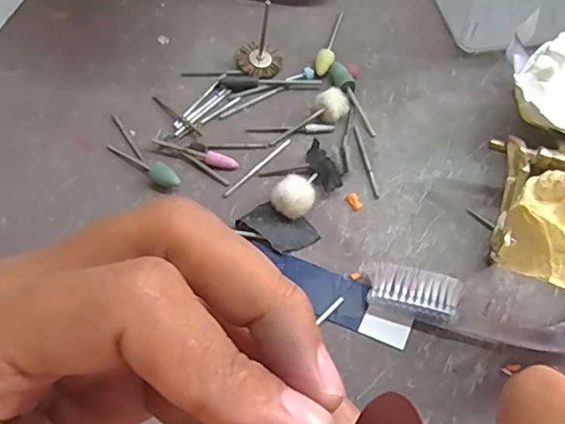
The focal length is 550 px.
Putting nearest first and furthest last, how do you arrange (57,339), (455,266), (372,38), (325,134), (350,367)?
(57,339) → (350,367) → (455,266) → (325,134) → (372,38)

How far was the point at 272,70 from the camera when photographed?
29.8cm

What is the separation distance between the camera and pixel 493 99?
11.23 inches

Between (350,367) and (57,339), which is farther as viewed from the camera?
(350,367)

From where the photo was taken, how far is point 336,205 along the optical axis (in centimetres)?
25.4

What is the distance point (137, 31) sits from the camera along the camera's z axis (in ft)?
1.04

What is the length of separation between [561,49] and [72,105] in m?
0.24

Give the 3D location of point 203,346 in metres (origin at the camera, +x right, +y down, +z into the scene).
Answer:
(-0.014, 0.024, 0.099)

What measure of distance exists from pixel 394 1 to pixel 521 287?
18.6cm

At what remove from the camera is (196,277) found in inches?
4.42

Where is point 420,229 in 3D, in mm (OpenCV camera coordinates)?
(62, 8, 246)

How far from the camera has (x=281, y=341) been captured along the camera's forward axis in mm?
109

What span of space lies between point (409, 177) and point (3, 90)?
0.22m

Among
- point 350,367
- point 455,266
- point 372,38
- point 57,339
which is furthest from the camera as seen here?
point 372,38

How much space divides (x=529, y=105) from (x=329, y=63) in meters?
0.10

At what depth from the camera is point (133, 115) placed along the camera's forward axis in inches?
11.30

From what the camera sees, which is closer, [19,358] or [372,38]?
[19,358]

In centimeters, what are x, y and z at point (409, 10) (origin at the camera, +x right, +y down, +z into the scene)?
(7.5, -11.9, 32.0)

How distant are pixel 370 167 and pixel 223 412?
183 mm

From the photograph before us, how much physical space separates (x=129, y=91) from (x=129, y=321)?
0.739 feet

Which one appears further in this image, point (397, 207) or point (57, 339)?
point (397, 207)

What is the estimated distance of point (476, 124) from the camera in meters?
0.28

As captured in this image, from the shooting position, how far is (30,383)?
4.07 inches
